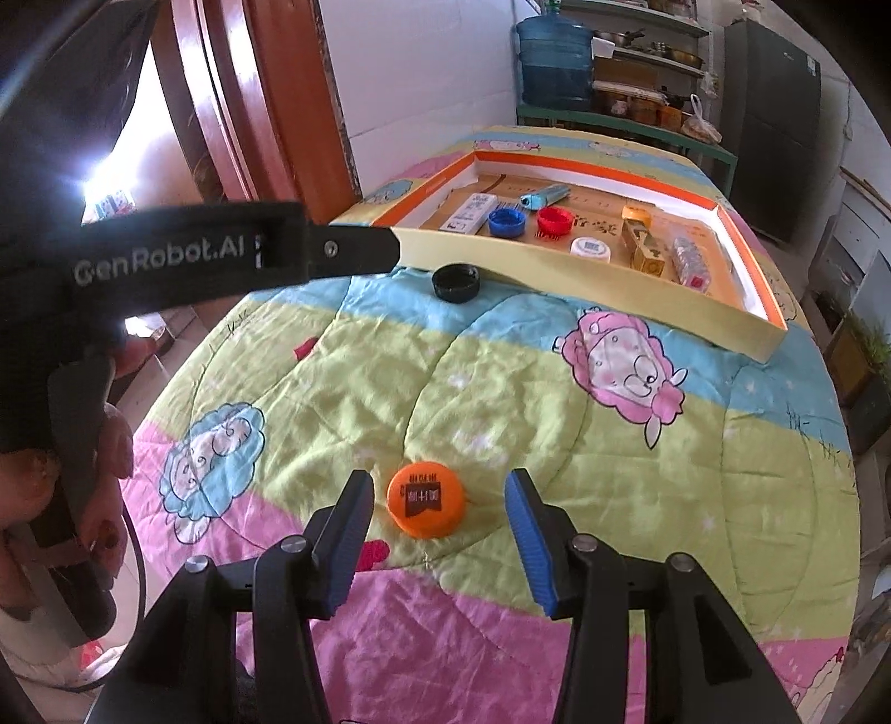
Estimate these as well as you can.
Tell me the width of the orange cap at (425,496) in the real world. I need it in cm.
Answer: approx. 2.9 centimetres
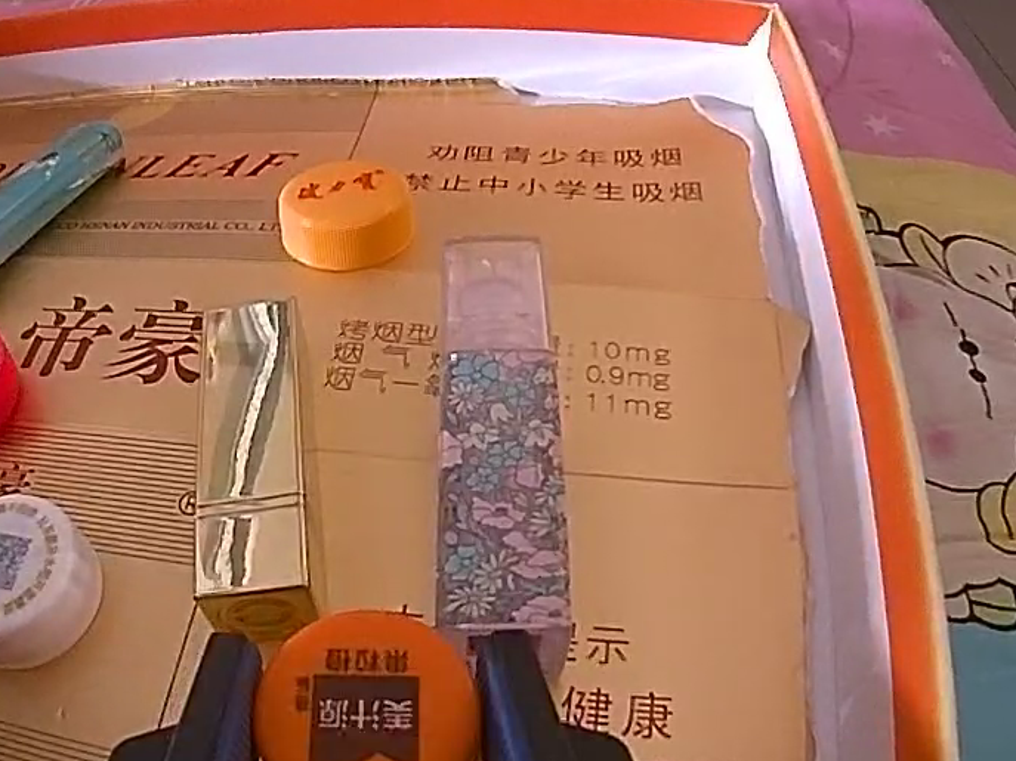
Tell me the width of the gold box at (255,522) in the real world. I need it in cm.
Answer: approx. 1.9 centimetres
